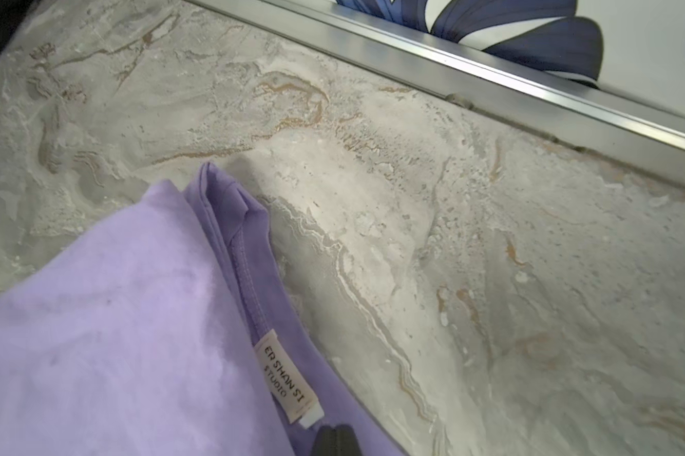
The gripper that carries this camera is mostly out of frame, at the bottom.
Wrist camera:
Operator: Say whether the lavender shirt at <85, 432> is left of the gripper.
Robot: Yes
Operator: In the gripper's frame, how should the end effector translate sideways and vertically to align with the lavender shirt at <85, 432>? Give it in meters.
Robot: 0.102m to the left; 0.035m down
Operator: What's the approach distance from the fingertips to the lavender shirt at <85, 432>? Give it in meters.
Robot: Approx. 0.029m
